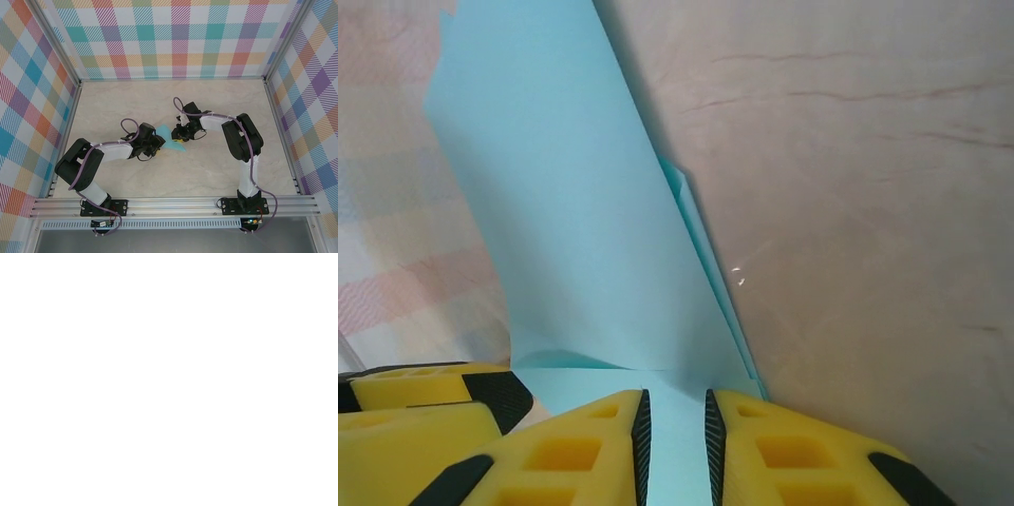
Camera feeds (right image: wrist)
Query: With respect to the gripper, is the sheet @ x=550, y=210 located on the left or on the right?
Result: Left, that's it.
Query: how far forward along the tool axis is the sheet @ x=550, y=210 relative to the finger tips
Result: The sheet @ x=550, y=210 is 37 millimetres ahead.
